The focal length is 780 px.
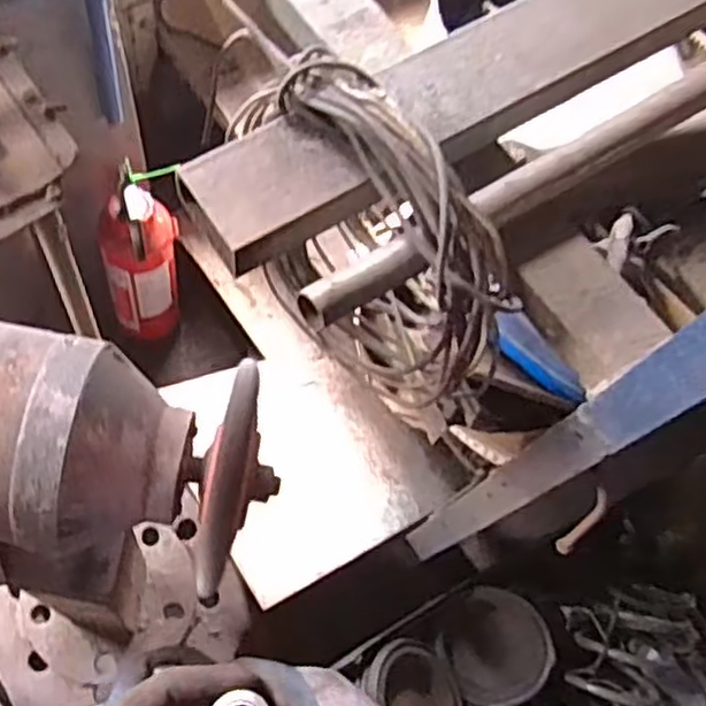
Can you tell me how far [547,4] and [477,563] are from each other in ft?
3.328

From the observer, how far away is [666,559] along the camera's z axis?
155.1 centimetres

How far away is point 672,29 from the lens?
33.96 inches

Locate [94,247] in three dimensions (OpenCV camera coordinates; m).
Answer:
(-0.462, -0.185, 1.349)

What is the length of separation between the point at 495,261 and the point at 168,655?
0.430 meters

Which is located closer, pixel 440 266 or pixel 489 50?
pixel 440 266

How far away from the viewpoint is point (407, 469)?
4.790ft

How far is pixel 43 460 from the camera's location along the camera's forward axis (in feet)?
1.233

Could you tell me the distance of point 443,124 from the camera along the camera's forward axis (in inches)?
28.85

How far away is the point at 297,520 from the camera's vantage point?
1.305 metres

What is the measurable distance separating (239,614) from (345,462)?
0.376 metres

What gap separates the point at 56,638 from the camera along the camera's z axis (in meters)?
1.058

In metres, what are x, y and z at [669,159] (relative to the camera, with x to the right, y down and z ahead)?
(0.470, -0.289, 1.298)

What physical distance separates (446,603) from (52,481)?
119.2 cm

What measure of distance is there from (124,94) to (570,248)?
0.774 m

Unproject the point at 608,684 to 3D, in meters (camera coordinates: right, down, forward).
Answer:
(0.421, 0.562, 1.357)

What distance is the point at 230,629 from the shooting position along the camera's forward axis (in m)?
1.141

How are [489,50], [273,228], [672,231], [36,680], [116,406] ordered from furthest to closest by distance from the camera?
[672,231]
[36,680]
[489,50]
[273,228]
[116,406]

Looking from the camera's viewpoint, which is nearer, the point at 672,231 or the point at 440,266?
the point at 440,266

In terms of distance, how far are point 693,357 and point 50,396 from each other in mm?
457

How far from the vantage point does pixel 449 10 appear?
139.8cm

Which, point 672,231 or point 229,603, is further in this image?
point 672,231

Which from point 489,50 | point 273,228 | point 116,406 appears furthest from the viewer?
point 489,50
